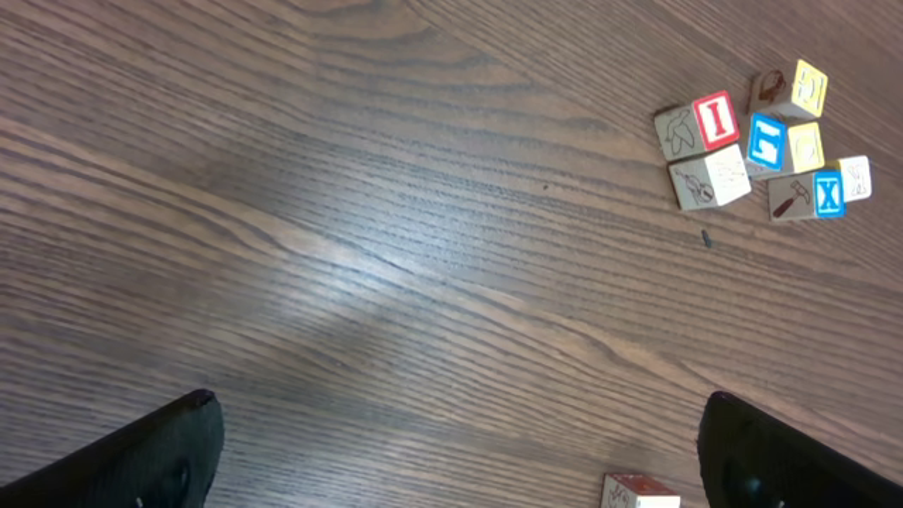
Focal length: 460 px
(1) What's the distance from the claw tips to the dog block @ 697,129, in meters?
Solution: around 0.246 m
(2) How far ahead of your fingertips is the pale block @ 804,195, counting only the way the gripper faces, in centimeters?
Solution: around 21.9 cm
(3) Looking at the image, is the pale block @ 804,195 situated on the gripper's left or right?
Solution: right
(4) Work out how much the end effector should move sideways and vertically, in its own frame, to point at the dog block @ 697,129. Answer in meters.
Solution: right: 0.142 m / up: 0.022 m
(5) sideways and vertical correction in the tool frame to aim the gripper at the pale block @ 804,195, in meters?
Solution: right: 0.235 m / down: 0.025 m
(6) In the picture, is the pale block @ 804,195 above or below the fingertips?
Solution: above
